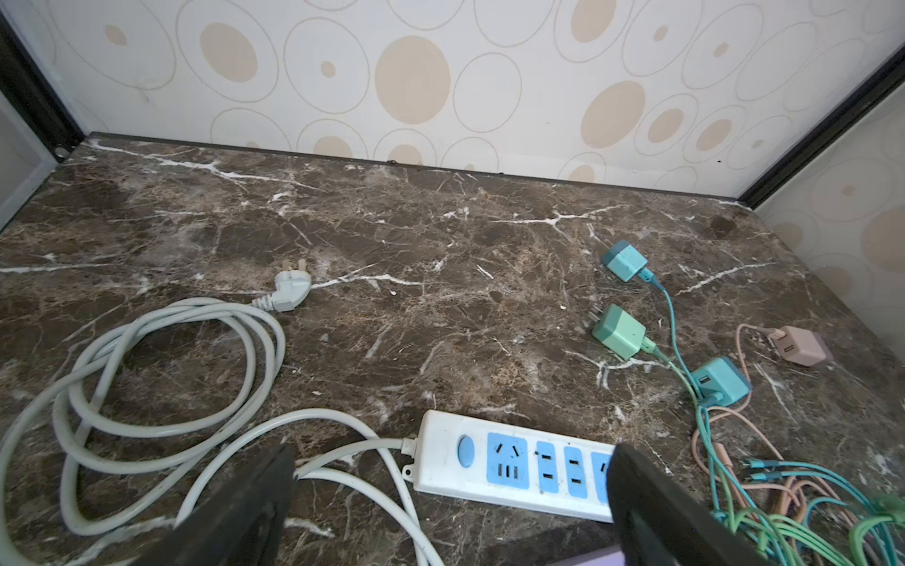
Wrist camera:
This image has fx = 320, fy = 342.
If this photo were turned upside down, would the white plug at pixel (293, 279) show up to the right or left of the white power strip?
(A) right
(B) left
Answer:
(A)
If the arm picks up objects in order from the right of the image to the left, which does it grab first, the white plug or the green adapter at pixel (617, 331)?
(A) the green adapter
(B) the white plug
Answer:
(A)
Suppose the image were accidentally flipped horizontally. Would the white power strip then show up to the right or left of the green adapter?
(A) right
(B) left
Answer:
(A)
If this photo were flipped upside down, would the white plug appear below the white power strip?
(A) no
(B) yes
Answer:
(B)
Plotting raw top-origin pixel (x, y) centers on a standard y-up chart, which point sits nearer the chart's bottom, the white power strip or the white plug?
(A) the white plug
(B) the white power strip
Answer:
(A)
